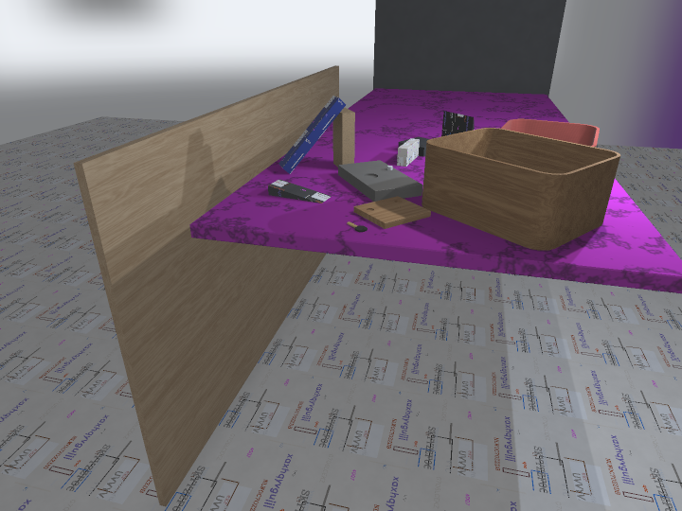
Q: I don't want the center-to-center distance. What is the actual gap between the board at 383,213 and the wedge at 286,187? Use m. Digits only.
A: 0.082
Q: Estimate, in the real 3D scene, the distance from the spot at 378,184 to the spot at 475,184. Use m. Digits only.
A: 0.244
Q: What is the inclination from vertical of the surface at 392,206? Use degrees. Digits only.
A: 89
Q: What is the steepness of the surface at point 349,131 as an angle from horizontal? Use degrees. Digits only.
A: 90
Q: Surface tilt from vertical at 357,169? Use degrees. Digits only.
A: 90
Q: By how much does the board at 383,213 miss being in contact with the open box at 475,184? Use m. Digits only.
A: 0.021
